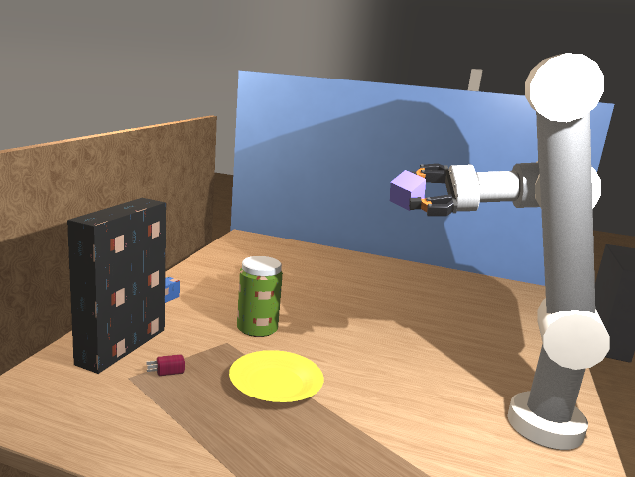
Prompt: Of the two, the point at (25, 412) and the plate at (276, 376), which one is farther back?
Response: the plate at (276, 376)

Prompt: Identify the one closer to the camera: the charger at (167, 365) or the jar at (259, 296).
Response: the charger

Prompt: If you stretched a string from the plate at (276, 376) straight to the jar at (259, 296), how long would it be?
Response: 17.5cm

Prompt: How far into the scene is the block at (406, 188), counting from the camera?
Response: 88.9cm

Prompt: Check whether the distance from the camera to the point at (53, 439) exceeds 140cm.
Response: no

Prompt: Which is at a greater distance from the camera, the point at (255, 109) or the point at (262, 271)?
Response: the point at (255, 109)

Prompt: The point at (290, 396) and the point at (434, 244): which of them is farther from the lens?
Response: the point at (434, 244)

